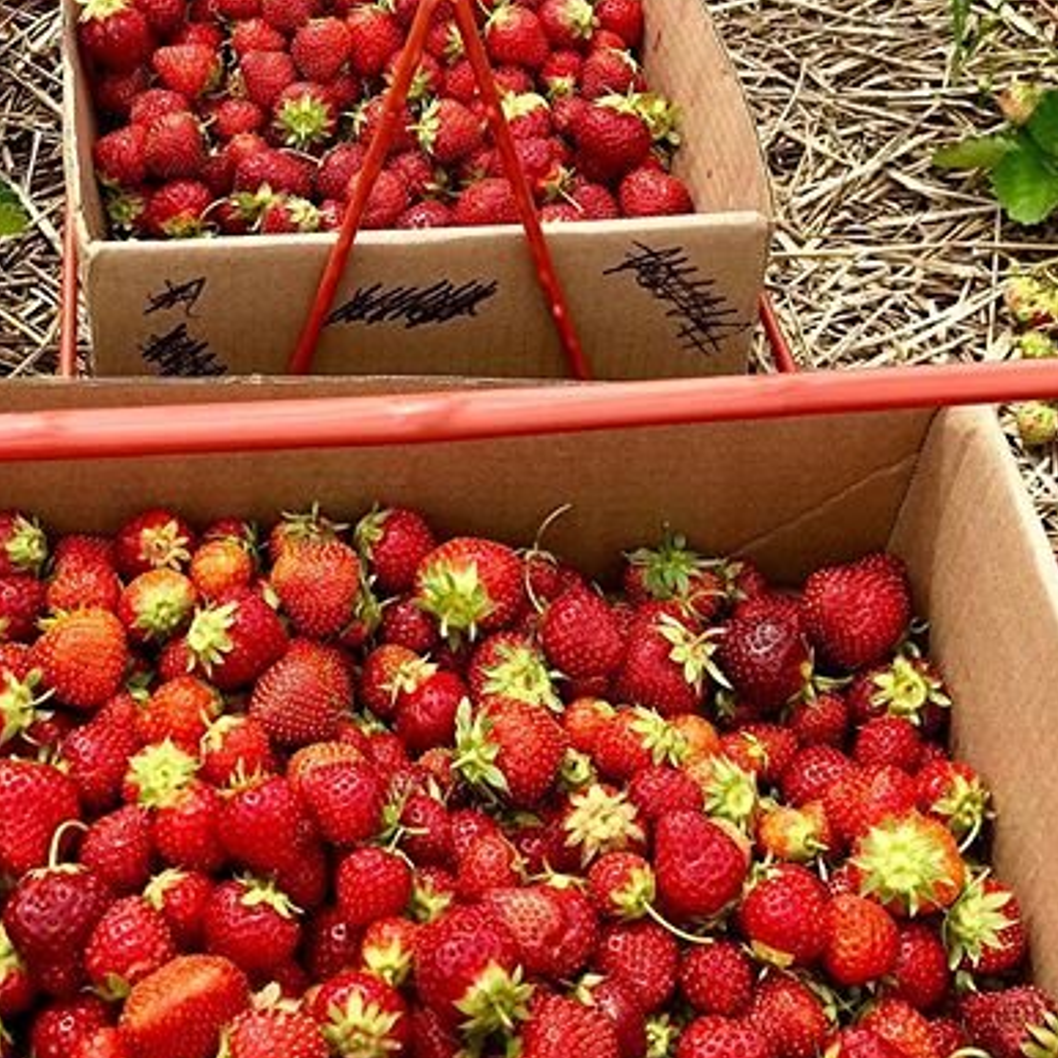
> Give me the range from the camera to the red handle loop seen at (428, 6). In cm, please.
Around 106.3 cm
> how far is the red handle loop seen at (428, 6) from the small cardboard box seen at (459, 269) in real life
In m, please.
Around 0.152 m
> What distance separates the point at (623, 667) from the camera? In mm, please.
Around 1115 mm
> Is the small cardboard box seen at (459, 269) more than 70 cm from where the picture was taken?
Yes
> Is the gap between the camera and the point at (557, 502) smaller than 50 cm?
No
